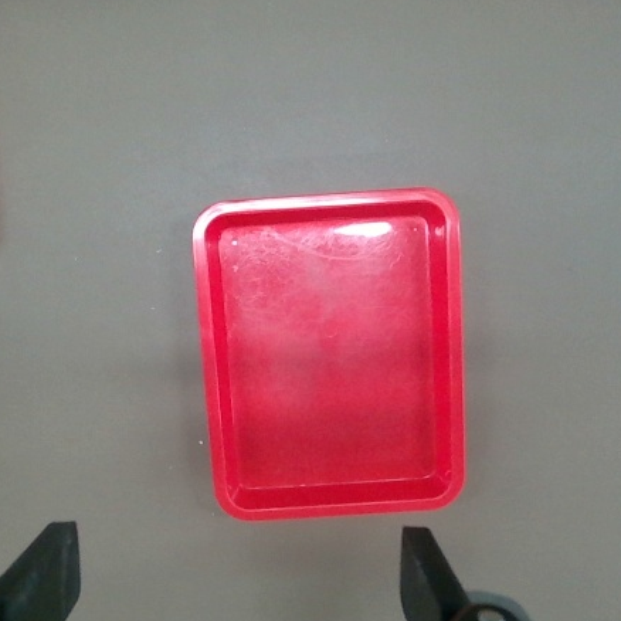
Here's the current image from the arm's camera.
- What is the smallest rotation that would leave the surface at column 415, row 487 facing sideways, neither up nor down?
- roughly 30 deg
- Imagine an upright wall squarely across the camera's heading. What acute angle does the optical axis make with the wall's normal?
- roughly 85 deg
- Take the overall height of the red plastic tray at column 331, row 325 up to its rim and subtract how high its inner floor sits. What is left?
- roughly 0.03 m
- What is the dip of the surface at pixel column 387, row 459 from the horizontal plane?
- roughly 1 deg
